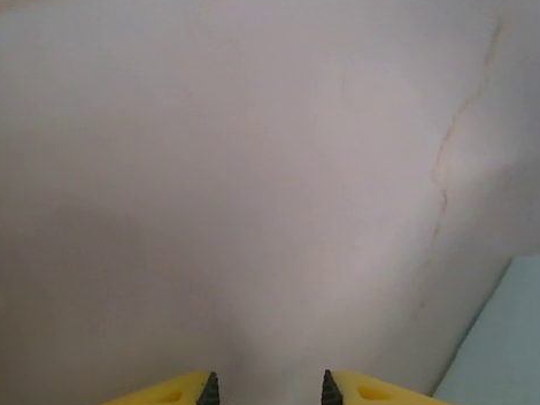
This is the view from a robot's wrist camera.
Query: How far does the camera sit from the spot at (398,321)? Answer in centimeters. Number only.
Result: 12.3
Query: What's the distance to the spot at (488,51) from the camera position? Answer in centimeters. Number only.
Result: 14.8
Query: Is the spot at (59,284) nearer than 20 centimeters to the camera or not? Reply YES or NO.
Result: YES
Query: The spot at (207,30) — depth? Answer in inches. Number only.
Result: 4.3
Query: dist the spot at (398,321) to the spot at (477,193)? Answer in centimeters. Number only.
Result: 4.8
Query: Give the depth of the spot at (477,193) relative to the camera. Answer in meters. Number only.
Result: 0.139
